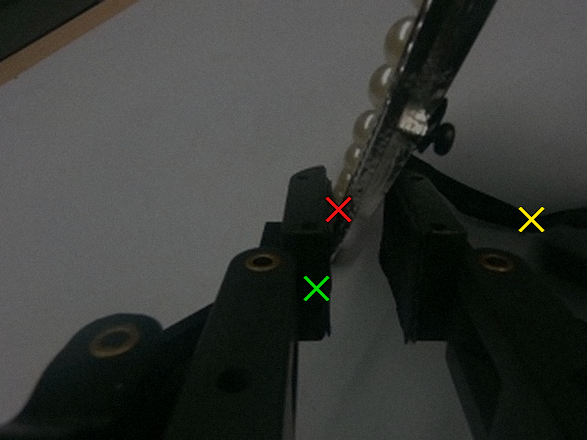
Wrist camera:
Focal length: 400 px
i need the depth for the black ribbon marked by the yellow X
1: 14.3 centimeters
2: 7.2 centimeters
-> 1
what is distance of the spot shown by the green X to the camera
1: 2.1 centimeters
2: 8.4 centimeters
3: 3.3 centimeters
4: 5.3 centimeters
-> 2
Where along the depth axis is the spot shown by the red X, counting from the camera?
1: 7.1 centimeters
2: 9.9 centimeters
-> 2
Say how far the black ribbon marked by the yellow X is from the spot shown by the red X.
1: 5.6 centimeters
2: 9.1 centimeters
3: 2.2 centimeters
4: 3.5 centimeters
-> 2
